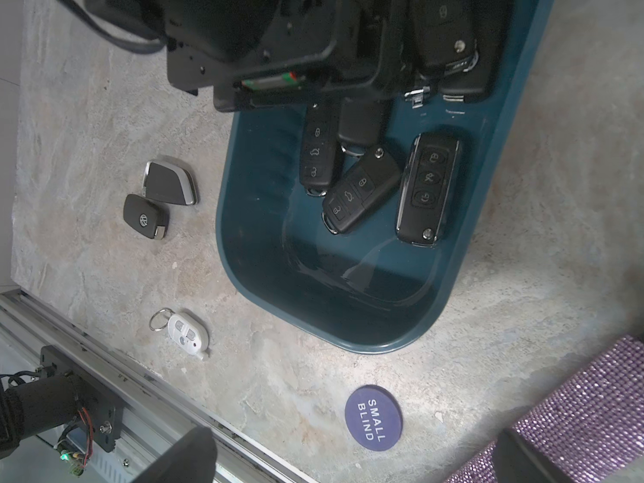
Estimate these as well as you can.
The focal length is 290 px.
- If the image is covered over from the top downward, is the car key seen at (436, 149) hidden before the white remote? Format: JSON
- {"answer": "yes"}
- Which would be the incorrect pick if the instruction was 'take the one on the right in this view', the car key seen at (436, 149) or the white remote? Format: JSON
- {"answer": "the white remote"}
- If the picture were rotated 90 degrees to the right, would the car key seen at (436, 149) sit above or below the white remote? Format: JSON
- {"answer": "below"}
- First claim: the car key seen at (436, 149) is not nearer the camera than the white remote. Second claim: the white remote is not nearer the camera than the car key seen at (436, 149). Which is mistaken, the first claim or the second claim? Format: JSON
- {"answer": "the first claim"}
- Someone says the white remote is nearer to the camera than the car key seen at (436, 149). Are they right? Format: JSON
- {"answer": "no"}
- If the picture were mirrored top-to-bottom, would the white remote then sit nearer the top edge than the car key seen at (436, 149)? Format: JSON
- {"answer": "yes"}
